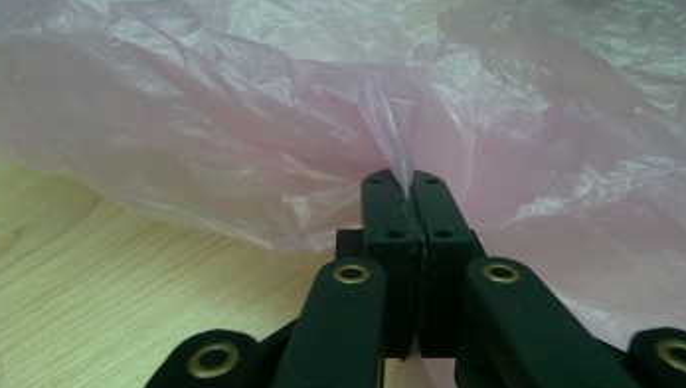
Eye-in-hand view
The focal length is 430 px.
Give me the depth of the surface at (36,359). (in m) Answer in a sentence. In camera coordinates, the surface at (36,359) has a depth of 0.145 m.
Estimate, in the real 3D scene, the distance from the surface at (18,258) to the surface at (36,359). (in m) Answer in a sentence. The segment joining the surface at (18,258) and the surface at (36,359) has a length of 0.044 m.
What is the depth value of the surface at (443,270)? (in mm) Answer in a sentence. From where the picture was taken, the surface at (443,270) is about 81 mm away.
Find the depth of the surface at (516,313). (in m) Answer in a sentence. Along the camera's viewing axis, the surface at (516,313) is 0.064 m out.
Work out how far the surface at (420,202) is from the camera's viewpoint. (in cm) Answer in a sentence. Along the camera's viewing axis, the surface at (420,202) is 9.3 cm out.
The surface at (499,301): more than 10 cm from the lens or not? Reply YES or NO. NO.
